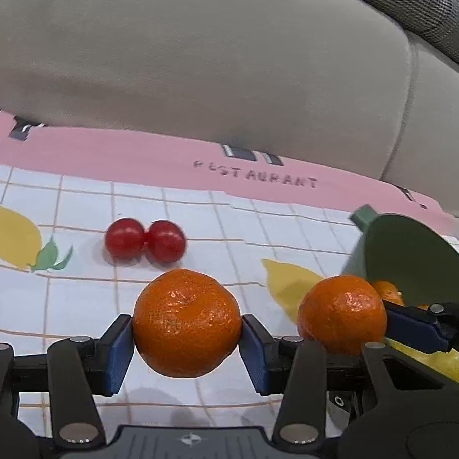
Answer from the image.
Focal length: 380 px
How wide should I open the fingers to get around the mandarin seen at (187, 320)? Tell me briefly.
The estimated width of the mandarin seen at (187, 320) is 40 millimetres.
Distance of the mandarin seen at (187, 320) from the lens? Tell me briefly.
The camera is separated from the mandarin seen at (187, 320) by 131 millimetres.
